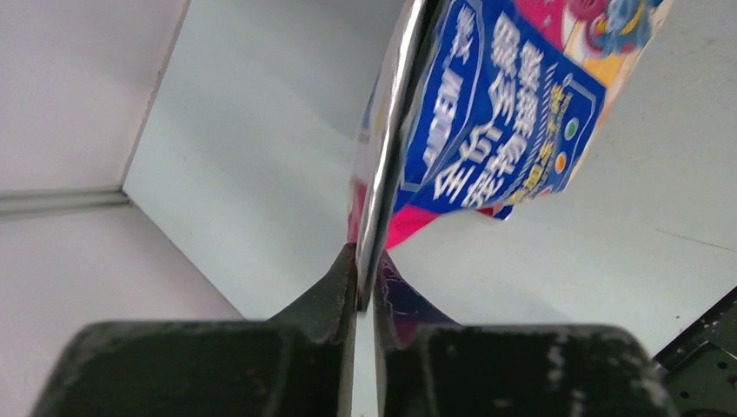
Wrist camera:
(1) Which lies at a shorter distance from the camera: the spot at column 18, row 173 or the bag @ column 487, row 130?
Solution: the bag @ column 487, row 130
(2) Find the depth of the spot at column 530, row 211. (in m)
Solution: 0.37 metres
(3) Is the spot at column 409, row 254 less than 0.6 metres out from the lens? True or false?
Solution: true
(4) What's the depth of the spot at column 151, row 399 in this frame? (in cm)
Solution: 3 centimetres
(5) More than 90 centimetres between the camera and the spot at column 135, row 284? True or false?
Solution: false
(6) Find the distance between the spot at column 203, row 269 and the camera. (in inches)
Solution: 23 inches
